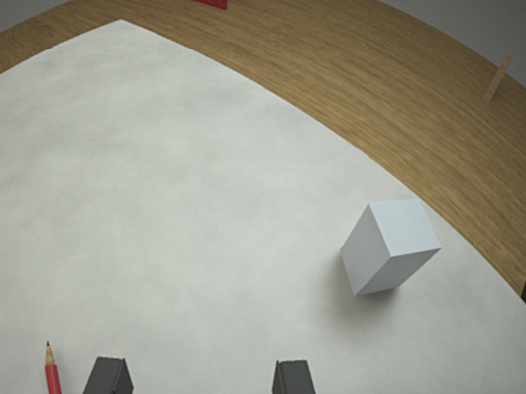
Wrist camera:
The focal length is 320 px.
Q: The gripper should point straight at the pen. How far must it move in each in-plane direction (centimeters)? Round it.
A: left by 9 and down by 3
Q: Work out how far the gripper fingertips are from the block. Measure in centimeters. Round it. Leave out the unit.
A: 11
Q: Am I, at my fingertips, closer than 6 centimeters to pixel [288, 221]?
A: No.
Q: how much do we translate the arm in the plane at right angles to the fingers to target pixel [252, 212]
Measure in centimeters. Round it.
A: right by 3 and up by 3
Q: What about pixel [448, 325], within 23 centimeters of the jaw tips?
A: Yes.
